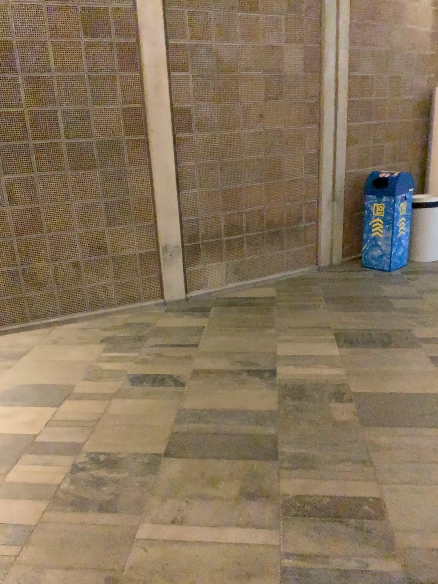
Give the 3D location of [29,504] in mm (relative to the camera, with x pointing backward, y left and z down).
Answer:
(-2225, 867, 1006)

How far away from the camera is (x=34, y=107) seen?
3.87 meters

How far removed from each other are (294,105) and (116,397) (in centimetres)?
341

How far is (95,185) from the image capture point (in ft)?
13.8

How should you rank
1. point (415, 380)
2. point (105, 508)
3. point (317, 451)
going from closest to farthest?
point (105, 508)
point (317, 451)
point (415, 380)

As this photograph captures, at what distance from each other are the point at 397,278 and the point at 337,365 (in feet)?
6.47

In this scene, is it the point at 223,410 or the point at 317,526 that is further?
the point at 223,410

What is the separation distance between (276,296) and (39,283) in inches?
86.4

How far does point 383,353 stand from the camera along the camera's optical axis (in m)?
3.47

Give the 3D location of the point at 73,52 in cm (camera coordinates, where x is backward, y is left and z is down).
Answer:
(-386, 116, -186)

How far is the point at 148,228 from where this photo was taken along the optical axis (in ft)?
14.7

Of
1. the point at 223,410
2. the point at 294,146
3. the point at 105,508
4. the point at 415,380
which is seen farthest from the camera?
the point at 294,146

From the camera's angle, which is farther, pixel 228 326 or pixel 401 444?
pixel 228 326

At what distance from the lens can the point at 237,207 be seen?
192 inches

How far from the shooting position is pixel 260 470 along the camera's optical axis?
7.76 ft

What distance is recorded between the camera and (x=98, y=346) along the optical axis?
3.86 metres

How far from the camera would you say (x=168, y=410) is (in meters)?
2.94

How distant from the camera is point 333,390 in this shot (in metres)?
3.04

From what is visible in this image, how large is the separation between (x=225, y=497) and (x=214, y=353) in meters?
1.51

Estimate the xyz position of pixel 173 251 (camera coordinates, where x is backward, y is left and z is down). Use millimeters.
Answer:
(-4656, 430, -334)

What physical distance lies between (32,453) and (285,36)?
4209 mm

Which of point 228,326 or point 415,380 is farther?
point 228,326

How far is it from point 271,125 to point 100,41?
1.78m
